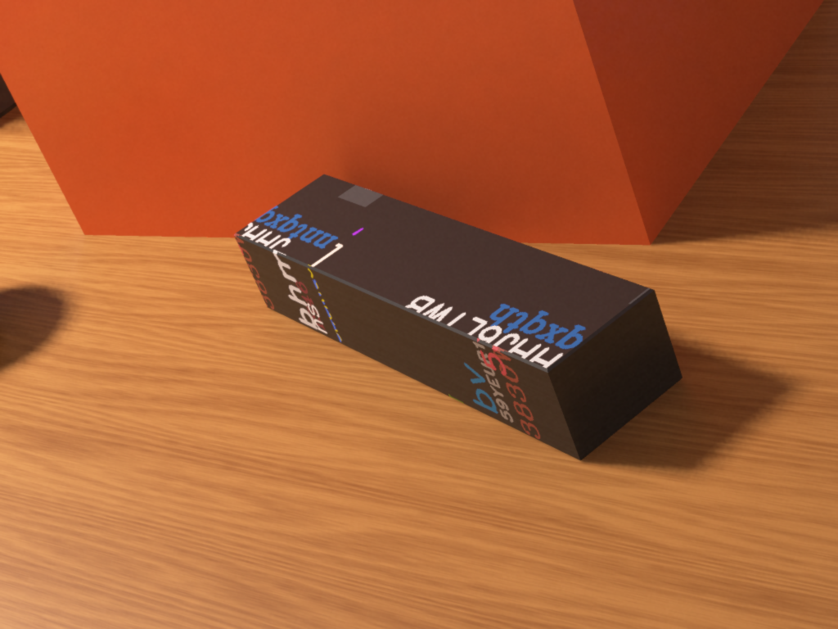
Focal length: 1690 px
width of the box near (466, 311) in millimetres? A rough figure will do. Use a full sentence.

From the image, the width of the box near (466, 311) is estimated at 57 mm.

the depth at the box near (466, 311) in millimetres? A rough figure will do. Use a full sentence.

From where the picture was taken, the box near (466, 311) is about 552 mm away.

